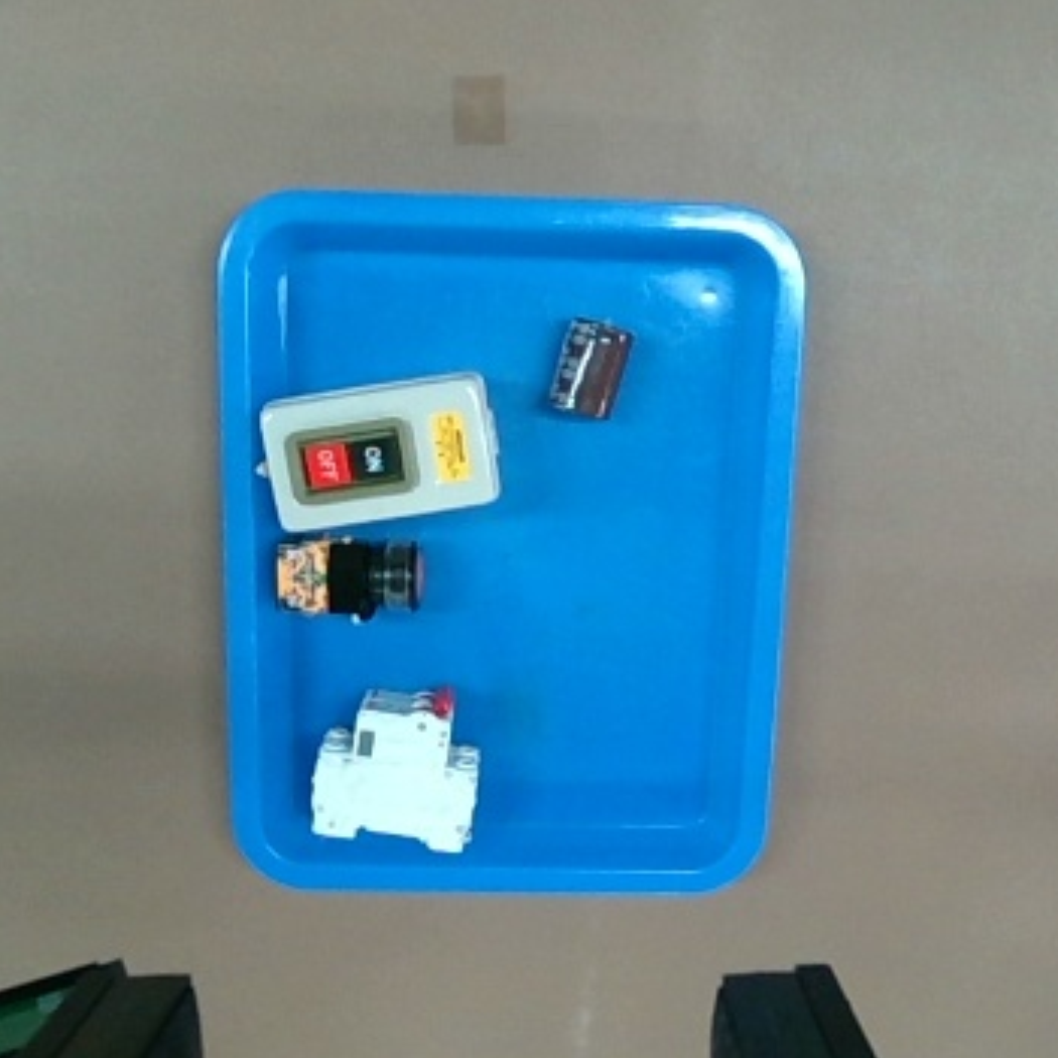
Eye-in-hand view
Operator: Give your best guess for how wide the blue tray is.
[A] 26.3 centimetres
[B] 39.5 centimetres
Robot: A
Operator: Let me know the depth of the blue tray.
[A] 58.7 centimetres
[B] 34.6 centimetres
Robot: A
